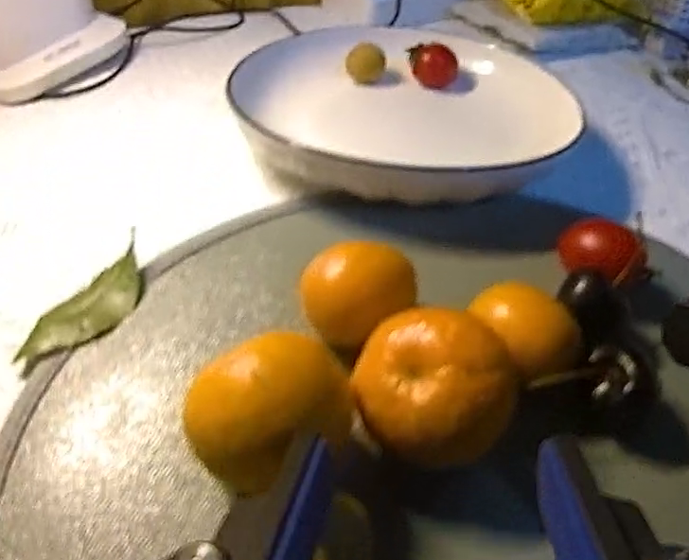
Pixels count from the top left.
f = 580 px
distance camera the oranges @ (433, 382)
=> Close to 0.138m.
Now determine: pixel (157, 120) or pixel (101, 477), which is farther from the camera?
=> Looks like pixel (157, 120).
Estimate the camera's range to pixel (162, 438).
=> Pixel (162, 438) sits about 0.162m away.
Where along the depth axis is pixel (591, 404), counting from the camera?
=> It's roughly 0.161m from the lens.
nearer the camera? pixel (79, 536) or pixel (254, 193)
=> It's pixel (79, 536).
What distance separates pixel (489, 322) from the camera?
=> That's 0.166m.
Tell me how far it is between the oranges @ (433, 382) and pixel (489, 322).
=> approx 0.037m
